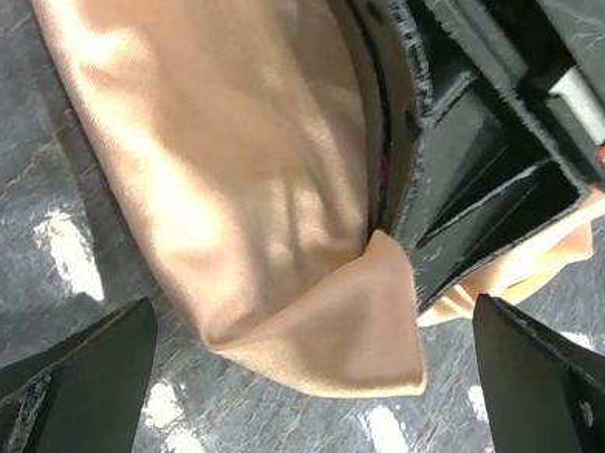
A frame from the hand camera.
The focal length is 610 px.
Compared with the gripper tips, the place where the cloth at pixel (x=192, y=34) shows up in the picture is higher.
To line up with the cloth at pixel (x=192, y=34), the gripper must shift left.
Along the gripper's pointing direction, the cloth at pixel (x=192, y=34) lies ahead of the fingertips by 80 mm.
